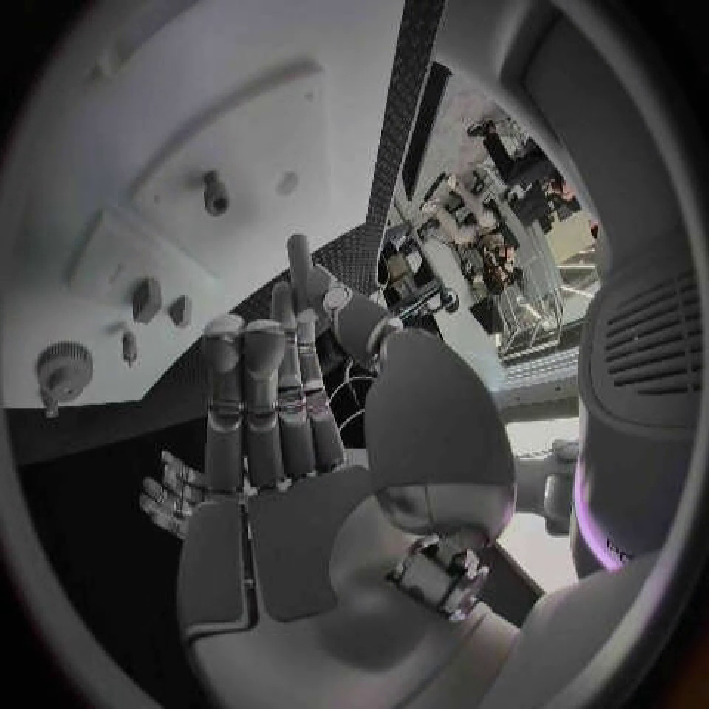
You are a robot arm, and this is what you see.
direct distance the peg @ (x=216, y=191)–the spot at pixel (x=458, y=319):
3.420 metres
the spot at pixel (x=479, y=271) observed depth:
2.026 metres
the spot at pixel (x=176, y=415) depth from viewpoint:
0.357 metres
